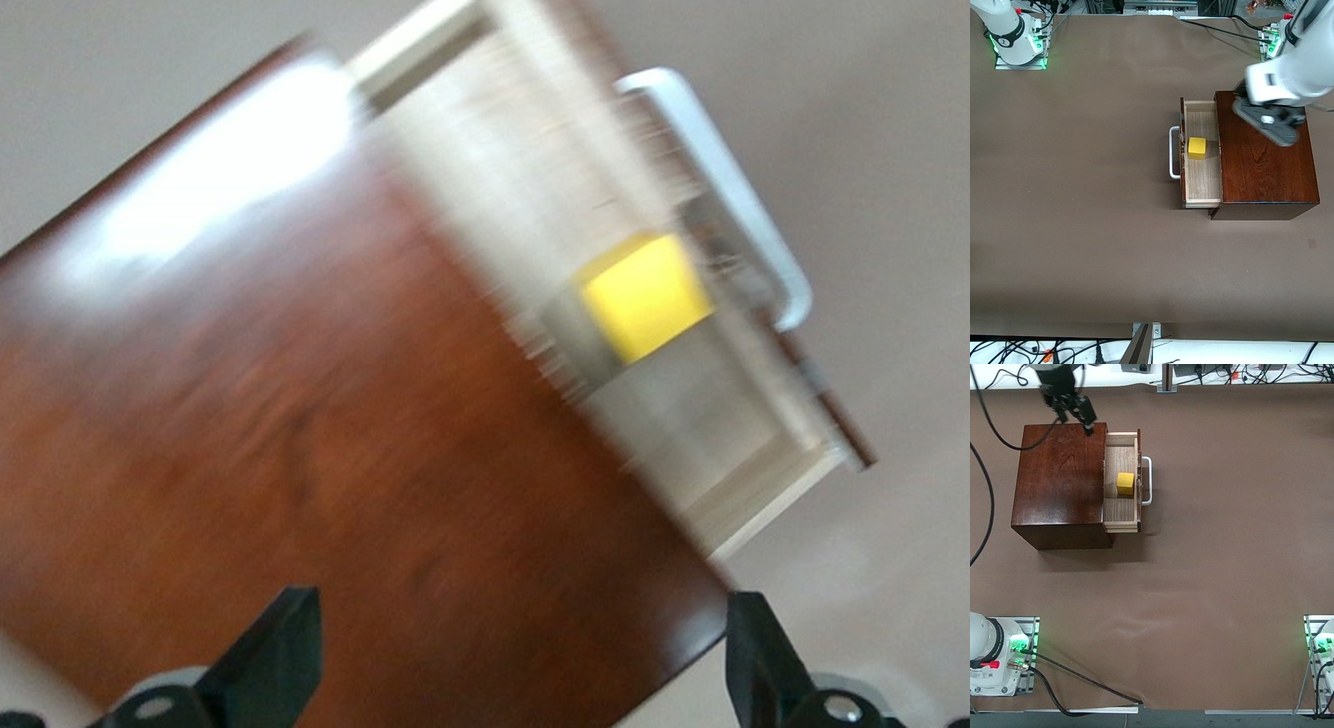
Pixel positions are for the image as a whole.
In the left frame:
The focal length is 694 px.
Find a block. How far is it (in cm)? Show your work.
Pixel: (644, 297)
Edge pixels: (595, 325), (689, 263)
Size in the image = sqrt((689 - 595)^2 + (325 - 263)^2) = 113 px
Real size: about 5.9 cm
Depth = focal length * real size / size in the image = 694 * 5.9 / 113 = 36.2 cm
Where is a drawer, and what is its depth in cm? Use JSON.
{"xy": [510, 125], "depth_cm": 37.2}
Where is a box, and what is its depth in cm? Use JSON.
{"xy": [316, 447], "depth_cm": 29.6}
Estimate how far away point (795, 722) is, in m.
0.101
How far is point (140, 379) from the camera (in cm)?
27.7
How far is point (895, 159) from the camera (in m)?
0.552
